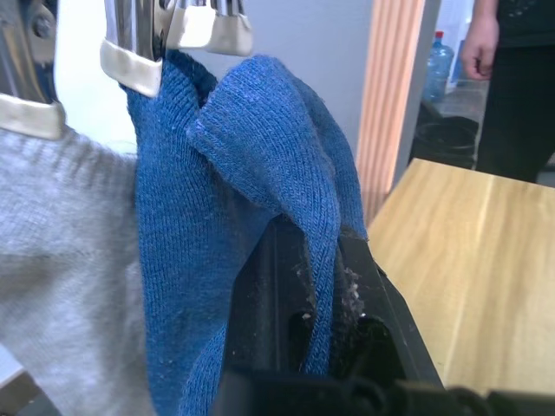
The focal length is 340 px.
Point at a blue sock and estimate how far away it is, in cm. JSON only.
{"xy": [173, 225], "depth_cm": 9.1}
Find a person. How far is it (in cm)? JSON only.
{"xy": [494, 53], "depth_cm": 73.9}
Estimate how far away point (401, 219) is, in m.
0.362
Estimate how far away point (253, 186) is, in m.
0.081
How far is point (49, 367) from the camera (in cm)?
11.2
